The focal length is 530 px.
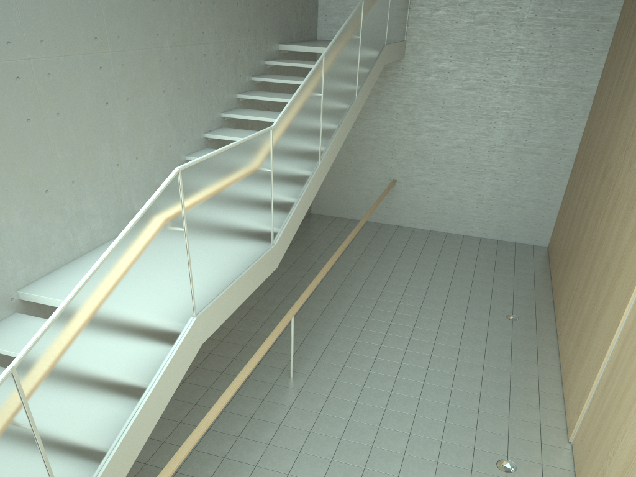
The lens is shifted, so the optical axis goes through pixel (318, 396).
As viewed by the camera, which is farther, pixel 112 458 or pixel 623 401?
pixel 623 401

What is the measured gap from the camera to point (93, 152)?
463 cm

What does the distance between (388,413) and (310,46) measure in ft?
18.7

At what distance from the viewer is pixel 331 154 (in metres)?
6.12

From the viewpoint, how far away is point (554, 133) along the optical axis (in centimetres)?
891

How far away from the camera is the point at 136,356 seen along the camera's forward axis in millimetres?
3195

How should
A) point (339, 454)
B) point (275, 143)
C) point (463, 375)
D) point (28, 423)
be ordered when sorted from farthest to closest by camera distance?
point (463, 375) → point (339, 454) → point (275, 143) → point (28, 423)

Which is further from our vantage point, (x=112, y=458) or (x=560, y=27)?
(x=560, y=27)

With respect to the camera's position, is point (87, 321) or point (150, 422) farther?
point (150, 422)

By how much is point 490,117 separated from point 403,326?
15.1 ft

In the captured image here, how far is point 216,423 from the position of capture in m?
5.40

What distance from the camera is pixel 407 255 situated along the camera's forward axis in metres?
9.30

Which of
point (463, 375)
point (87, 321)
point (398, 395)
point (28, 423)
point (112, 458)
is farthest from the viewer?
point (463, 375)

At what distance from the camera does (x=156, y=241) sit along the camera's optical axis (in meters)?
3.14

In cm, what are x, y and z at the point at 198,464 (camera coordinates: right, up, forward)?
(-111, -63, 492)

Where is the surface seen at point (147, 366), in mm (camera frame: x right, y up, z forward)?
(-1078, 188, 3335)

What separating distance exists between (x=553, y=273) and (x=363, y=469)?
569 centimetres

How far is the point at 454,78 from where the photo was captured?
29.2 ft

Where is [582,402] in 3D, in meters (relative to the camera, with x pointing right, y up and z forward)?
(2.61, -0.06, 5.20)

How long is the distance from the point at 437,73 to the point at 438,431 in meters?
6.83

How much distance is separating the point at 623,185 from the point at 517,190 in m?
4.40

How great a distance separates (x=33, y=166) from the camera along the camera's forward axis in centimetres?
405

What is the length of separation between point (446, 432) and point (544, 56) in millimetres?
6854
